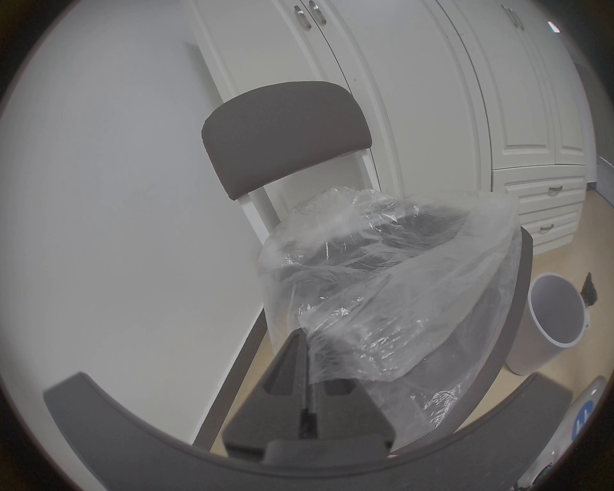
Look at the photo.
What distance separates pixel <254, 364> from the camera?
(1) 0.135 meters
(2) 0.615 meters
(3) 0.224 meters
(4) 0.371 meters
2
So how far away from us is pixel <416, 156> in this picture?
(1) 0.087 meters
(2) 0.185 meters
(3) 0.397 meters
3
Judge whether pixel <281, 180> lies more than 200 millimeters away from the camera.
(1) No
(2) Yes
2
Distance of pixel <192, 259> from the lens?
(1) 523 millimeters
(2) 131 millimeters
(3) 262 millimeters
1
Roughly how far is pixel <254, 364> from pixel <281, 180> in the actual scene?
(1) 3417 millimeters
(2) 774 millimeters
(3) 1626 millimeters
2
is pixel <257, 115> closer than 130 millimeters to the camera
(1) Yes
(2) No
2
